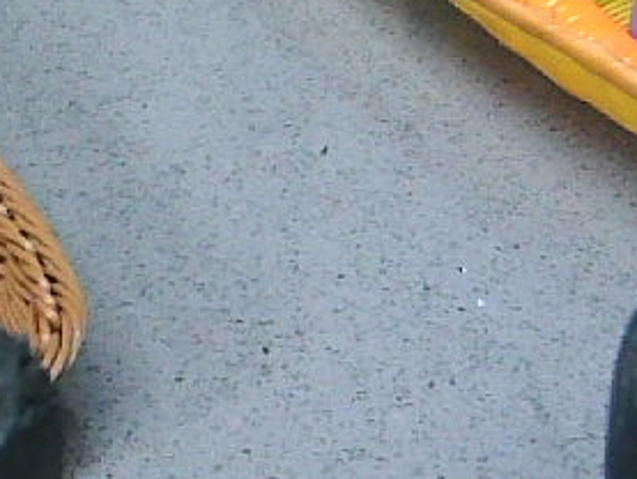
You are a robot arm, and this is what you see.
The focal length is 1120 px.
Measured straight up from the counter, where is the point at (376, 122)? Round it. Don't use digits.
zero centimetres
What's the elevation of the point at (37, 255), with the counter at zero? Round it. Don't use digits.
seven centimetres
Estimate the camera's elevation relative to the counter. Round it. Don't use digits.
thirty-two centimetres
